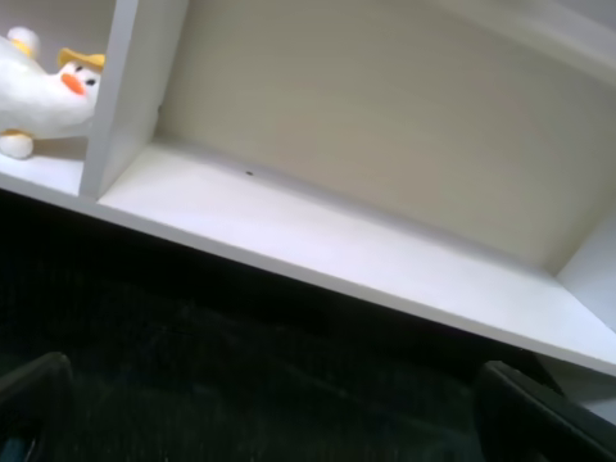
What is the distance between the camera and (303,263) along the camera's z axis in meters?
0.332

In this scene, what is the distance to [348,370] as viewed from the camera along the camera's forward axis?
1.249 feet

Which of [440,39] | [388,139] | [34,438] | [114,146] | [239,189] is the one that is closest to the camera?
[34,438]

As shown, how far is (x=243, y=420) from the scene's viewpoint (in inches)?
11.44

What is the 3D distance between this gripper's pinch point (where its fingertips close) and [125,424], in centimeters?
20.7

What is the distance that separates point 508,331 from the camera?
0.376 metres

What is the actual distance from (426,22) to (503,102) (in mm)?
125

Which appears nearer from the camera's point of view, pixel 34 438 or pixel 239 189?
pixel 34 438

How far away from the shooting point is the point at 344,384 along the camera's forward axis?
36.2cm

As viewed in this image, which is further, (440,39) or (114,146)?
(440,39)

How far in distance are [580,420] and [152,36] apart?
32.9 cm

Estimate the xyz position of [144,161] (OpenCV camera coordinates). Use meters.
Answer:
(-0.153, -0.066, 0.383)

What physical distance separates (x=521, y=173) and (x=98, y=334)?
0.489 meters

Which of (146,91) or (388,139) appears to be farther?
(388,139)

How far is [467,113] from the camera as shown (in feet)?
1.590

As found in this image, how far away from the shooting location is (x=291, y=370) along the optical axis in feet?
1.155

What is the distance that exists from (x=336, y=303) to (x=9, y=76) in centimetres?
36.0

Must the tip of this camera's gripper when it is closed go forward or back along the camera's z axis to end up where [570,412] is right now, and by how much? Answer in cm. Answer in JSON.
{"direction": "back", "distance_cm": 2.5}

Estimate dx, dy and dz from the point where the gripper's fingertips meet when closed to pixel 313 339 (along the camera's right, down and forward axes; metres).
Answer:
(0.013, 0.071, 0.300)

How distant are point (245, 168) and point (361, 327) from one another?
8.43 inches

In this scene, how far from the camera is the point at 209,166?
435mm

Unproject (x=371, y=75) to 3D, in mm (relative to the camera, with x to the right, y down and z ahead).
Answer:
(67, -167, 458)

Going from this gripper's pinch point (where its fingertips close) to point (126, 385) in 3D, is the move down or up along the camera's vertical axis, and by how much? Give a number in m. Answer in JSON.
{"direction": "down", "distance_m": 0.074}

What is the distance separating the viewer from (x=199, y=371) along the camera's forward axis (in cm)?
31.0

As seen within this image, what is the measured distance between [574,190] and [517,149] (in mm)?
97

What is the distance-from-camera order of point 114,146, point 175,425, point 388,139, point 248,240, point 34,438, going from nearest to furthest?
point 34,438, point 175,425, point 114,146, point 248,240, point 388,139

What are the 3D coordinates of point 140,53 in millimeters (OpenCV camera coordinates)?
(-116, -123, 282)
